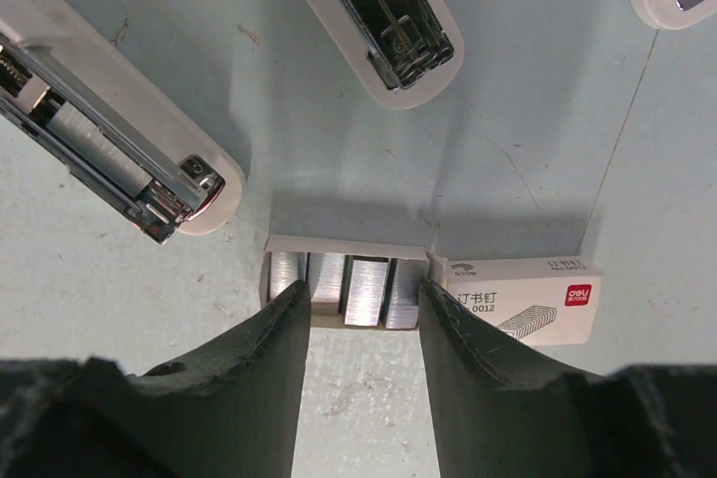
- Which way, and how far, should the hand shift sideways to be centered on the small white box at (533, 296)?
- right: 58 mm
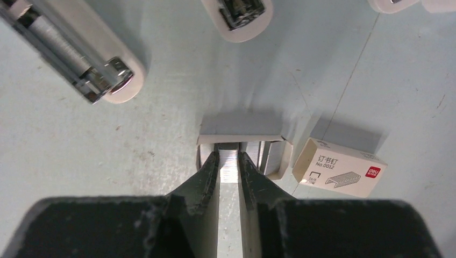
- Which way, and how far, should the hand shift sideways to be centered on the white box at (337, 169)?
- right: 72 mm
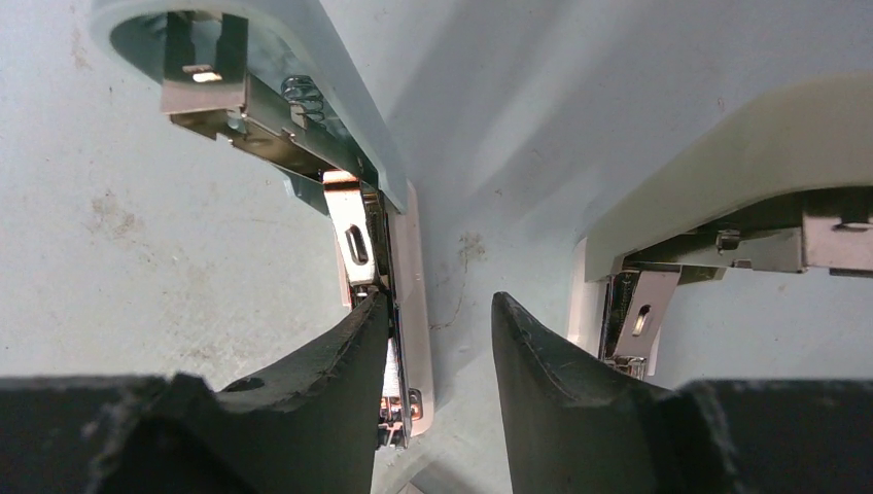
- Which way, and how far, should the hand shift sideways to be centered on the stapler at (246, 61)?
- left: 25 mm
